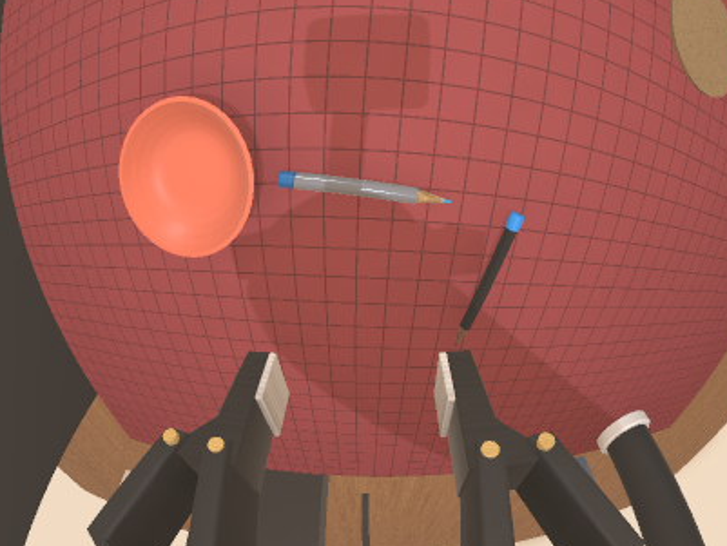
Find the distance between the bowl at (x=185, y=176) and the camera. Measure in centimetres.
roughly 19.0 centimetres
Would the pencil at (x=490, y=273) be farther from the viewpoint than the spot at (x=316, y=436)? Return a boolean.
false
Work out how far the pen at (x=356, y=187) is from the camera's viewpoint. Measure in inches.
roughly 7.4 inches
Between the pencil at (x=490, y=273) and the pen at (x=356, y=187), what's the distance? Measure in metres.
roughly 0.107 metres
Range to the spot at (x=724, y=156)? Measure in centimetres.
roughly 15.1 centimetres
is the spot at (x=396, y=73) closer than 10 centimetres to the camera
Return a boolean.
false
